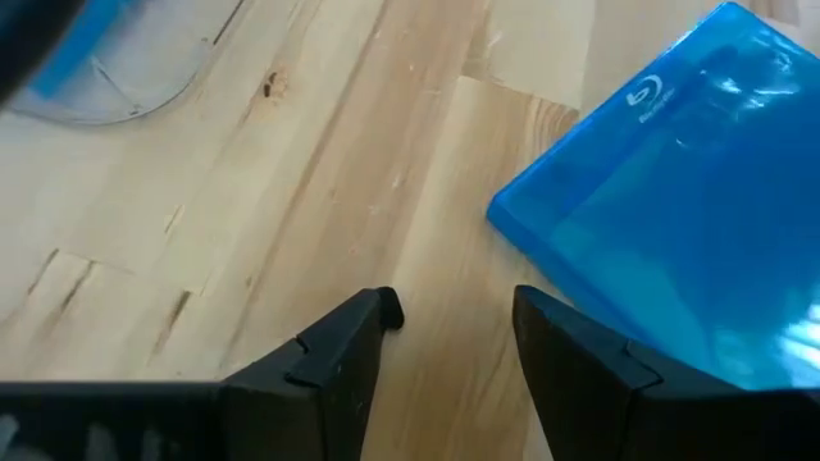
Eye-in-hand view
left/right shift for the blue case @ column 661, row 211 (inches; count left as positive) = -2.3
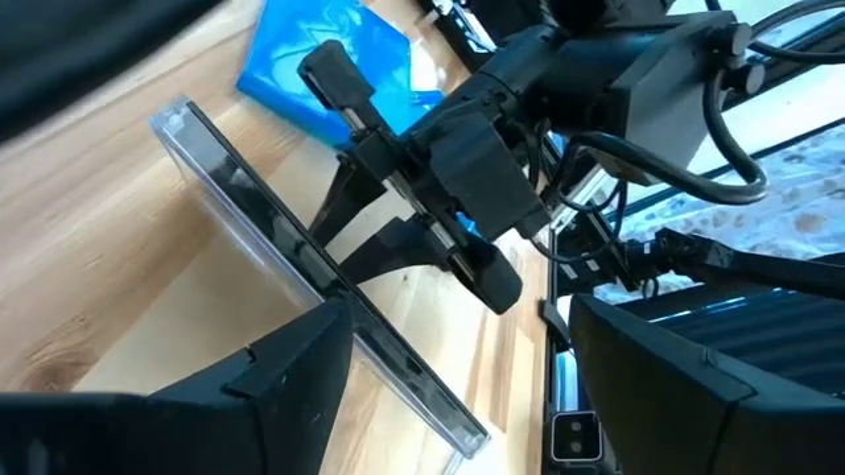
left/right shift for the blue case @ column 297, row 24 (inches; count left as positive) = 4.2
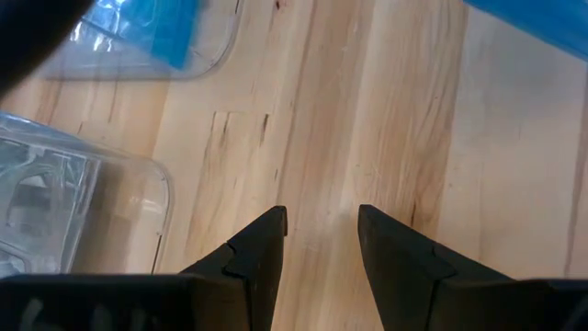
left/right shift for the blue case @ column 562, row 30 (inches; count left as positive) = -4.0
